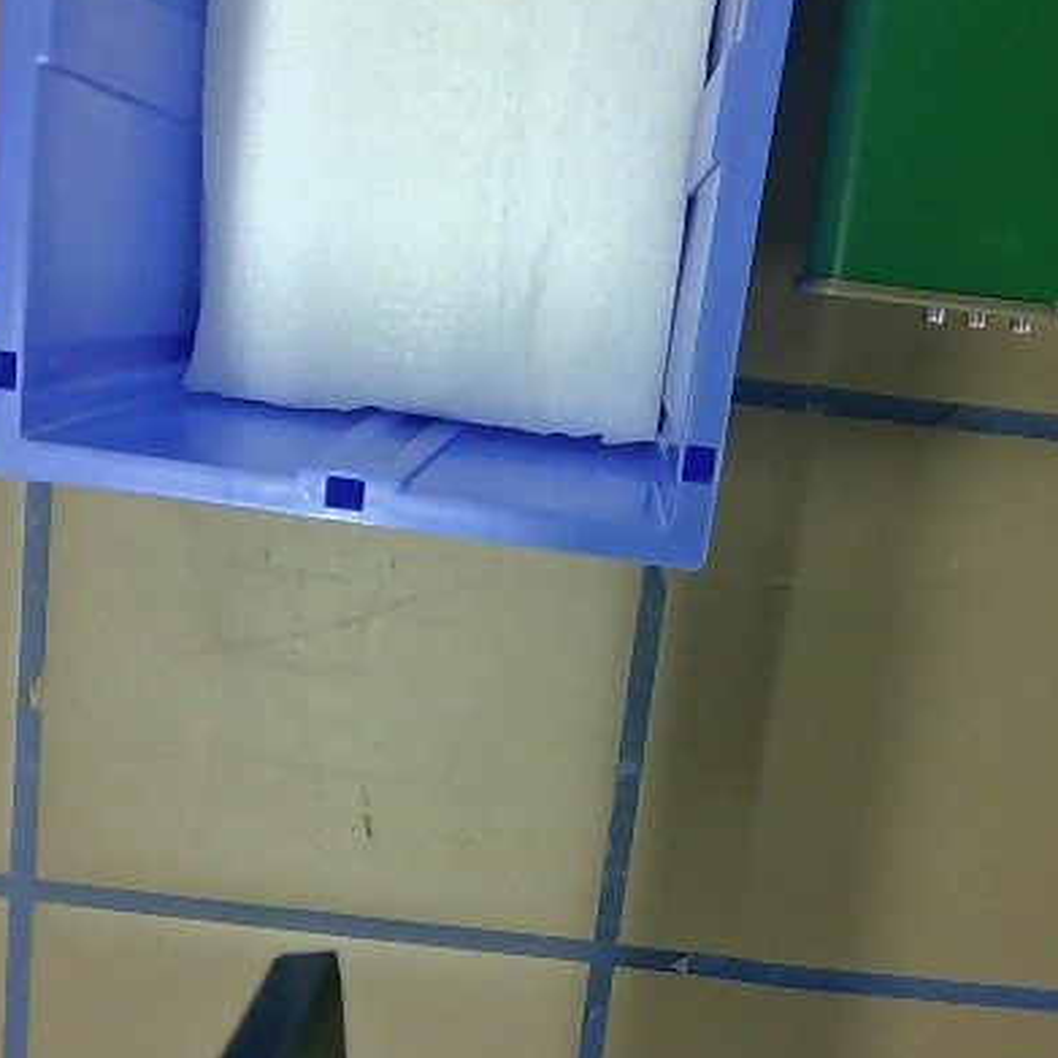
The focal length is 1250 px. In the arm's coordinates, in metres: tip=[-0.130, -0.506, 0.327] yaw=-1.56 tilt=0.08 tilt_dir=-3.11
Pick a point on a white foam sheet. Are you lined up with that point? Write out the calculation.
White foam sheet: at (458, 63)
Where the gripper would land: (649, 524)
Error right in the image ≈ -0.063 m
Error up in the image ≈ 0.164 m
Image right, in the arm's axes = (cos(yaw), sin(yaw)) = (cos(-1.56), sin(-1.56)) = (0.011, -1.000)
Image up, in the arm's axes = (-sin(yaw), cos(yaw)) = (1.000, 0.011)
Move = error right × image right + error up × image up = -0.063 × (0.011, -1.000) + 0.164 × (1.000, 0.011) = (0.163, 0.065) m
New position = tip + move = (-0.130, -0.506) + (0.163, 0.065) = (0.033, -0.441) m
Distance to move = √(0.163² + 0.065²) = 0.175 m
Lined up (within 0.02 m)? 0.175 ≥ 0.02, so no
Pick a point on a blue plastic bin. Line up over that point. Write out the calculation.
Blue plastic bin: at (98, 166)
Where the gripper would land: (649, 524)
Error right in the image ≈ -0.160 m
Error up in the image ≈ 0.125 m
Image right, in the arm's axes = (cos(yaw), sin(yaw)) = (cos(-1.56), sin(-1.56)) = (0.011, -1.000)
Image up, in the arm's axes = (-sin(yaw), cos(yaw)) = (1.000, 0.011)
Move = error right × image right + error up × image up = -0.160 × (0.011, -1.000) + 0.125 × (1.000, 0.011) = (0.123, 0.161) m
New position = tip + move = (-0.130, -0.506) + (0.123, 0.161) = (-0.007, -0.345) m
Distance to move = √(0.123² + 0.161²) = 0.203 m
Lined up before moving (within 0.02 m)? 0.203 ≥ 0.02, so no
